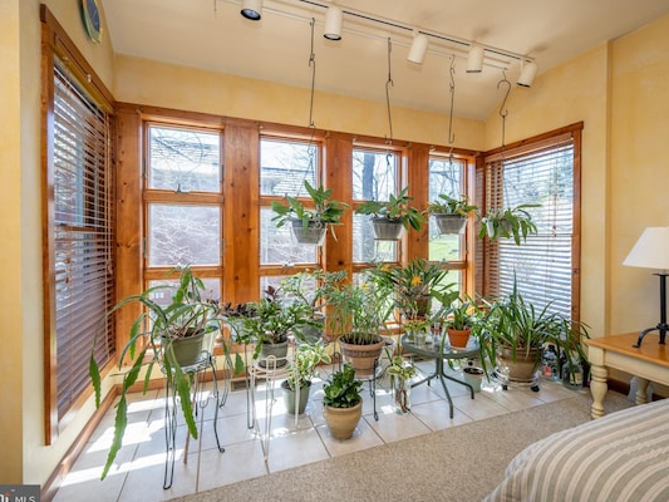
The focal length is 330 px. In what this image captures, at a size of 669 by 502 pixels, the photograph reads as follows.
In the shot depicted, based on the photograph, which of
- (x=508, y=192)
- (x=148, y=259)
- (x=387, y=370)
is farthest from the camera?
(x=508, y=192)

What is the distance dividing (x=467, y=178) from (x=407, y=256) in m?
1.23

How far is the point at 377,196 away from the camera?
3.33 m

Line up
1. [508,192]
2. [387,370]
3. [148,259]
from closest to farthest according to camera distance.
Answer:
[387,370] < [148,259] < [508,192]

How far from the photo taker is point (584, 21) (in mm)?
2271

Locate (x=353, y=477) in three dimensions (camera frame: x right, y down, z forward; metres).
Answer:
(0.11, 1.16, 1.69)

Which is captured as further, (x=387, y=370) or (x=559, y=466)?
(x=387, y=370)

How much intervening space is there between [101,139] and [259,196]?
1154 millimetres

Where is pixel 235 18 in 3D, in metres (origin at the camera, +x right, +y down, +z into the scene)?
(-0.71, -1.70, 2.41)

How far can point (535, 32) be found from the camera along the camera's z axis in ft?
7.88

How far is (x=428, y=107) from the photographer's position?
11.0ft

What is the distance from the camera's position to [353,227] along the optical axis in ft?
10.6

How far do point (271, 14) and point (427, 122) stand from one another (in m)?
1.80

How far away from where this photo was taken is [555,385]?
2.62 m

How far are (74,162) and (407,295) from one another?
2.23 meters

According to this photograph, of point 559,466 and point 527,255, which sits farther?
point 527,255

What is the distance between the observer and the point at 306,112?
9.87 ft

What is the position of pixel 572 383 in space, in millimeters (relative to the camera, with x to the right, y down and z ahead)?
(1941, 1071, 2540)

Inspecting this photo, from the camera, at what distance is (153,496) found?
5.33ft

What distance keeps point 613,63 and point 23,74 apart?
3.73 metres

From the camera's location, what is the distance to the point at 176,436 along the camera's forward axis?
6.86 ft

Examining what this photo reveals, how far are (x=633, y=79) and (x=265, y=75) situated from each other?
2926mm

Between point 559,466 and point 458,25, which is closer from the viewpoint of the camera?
point 559,466
